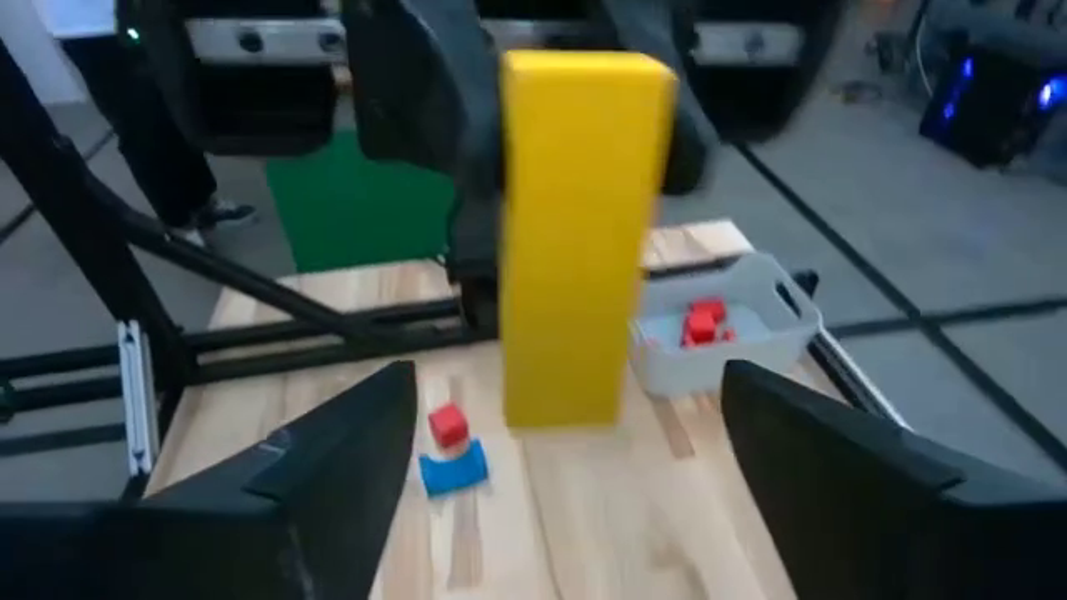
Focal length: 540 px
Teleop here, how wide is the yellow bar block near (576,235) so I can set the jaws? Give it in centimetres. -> 2.6 cm.
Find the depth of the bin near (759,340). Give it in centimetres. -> 54.7 cm.
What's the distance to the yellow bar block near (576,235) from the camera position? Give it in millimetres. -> 100 mm.
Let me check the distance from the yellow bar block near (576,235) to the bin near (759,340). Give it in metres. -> 0.502 m.
